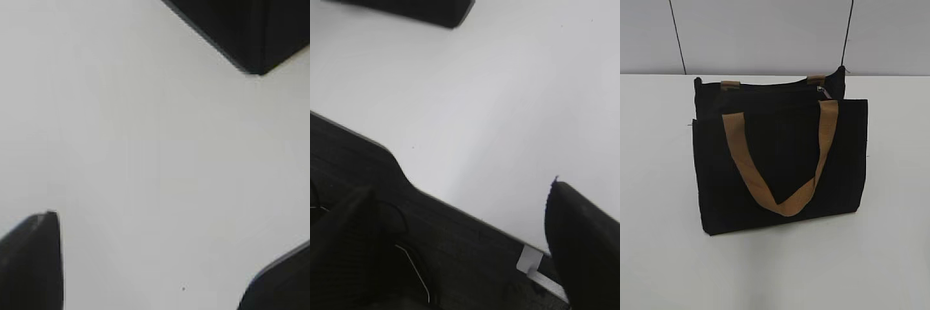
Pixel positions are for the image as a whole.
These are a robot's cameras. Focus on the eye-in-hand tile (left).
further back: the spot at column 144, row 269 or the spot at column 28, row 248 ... The spot at column 144, row 269
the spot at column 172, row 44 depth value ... 456 mm
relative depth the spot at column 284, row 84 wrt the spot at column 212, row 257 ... 71 mm
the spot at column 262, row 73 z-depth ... 437 mm
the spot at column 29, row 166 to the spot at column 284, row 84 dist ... 198 mm
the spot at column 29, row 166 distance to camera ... 396 mm
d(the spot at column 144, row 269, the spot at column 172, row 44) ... 184 mm
